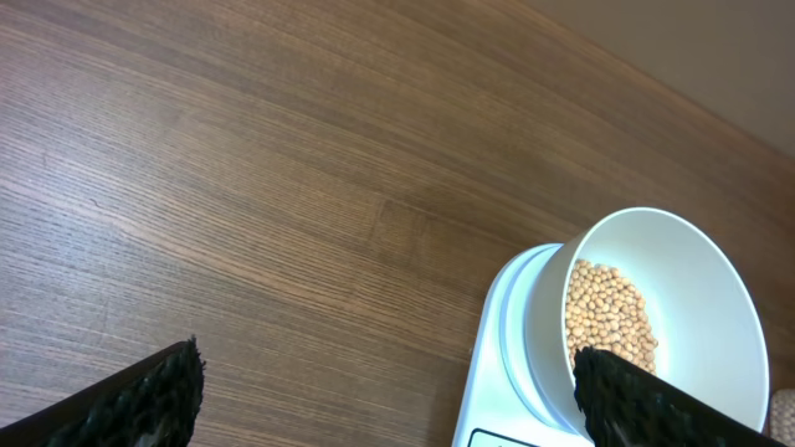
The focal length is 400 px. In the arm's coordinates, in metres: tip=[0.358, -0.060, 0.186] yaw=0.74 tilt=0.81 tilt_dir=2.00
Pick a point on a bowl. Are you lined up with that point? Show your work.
Bowl: at (644, 241)
Spot straight below the gripper: (307, 357)
Gap right in the picture ≈ 0.231 m
Gap up in the picture ≈ 0.083 m
Picture right, in the arm's axes = (cos(yaw), sin(yaw)) = (cos(0.74), sin(0.74)) = (0.738, 0.674)
Picture up, in the arm's axes = (-sin(yaw), cos(yaw)) = (-0.674, 0.738)
Move = gap right · picture right + gap up · picture up = 0.231 · (0.738, 0.674) + 0.083 · (-0.674, 0.738) = (0.115, 0.217) m
Target = tip + move = (0.358, -0.060) + (0.115, 0.217) = (0.473, 0.157) m
Length of the move = √(0.115² + 0.217²) = 0.246 m
Lined up (within 0.02 m)? 0.246 ≥ 0.02, so no
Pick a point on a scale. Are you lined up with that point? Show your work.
Scale: at (506, 416)
Spot straight below the gripper: (307, 357)
Gap right in the picture ≈ 0.140 m
Gap up in the picture ≈ -0.040 m
Picture right, in the arm's axes = (cos(yaw), sin(yaw)) = (cos(0.74), sin(0.74)) = (0.738, 0.674)
Picture up, in the arm's axes = (-sin(yaw), cos(yaw)) = (-0.674, 0.738)
Move = gap right · picture right + gap up · picture up = 0.140 · (0.738, 0.674) + (-0.040) · (-0.674, 0.738) = (0.130, 0.065) m
Target = tip + move = (0.358, -0.060) + (0.130, 0.065) = (0.488, 0.005) m
Length of the move = √(0.130² + 0.065²) = 0.145 m
Lined up (within 0.02 m)? 0.145 ≥ 0.02, so no
